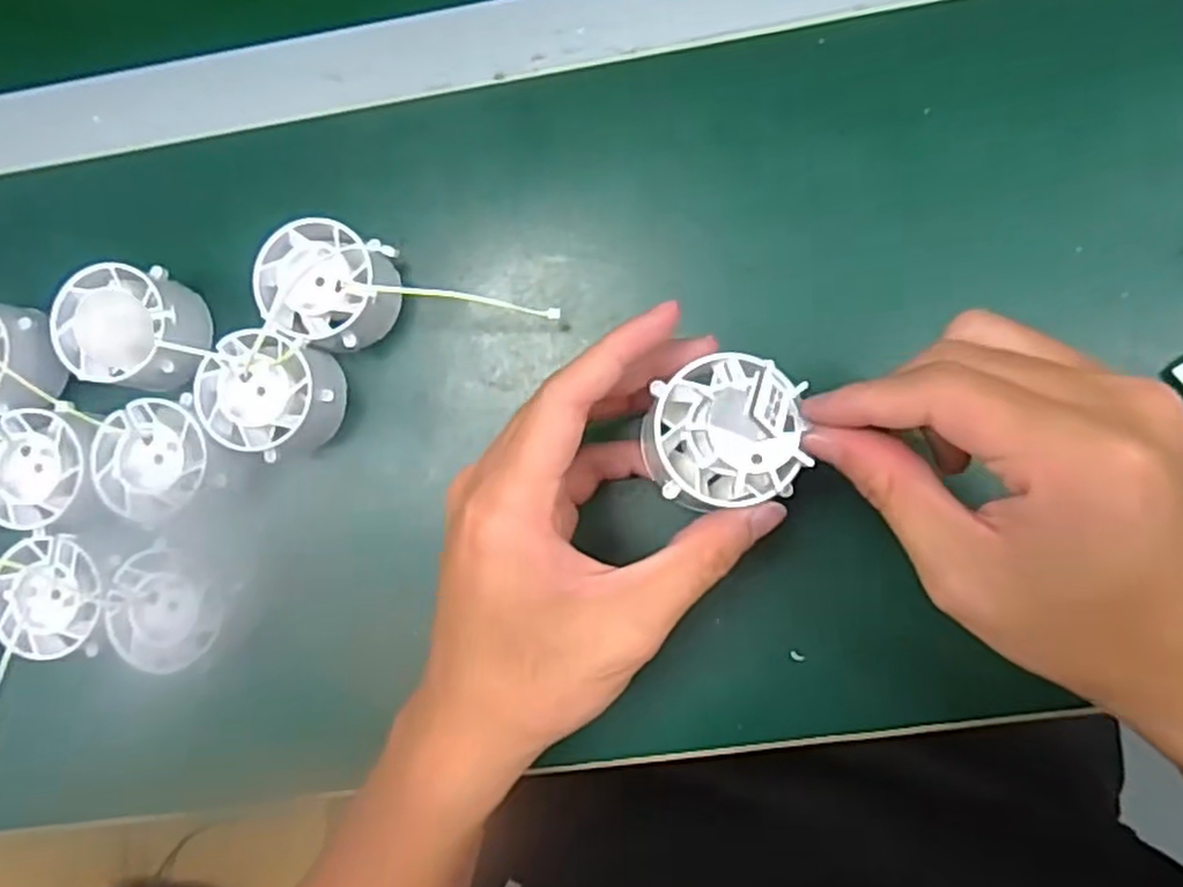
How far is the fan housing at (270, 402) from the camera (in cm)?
33.0
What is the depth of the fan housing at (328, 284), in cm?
33.6
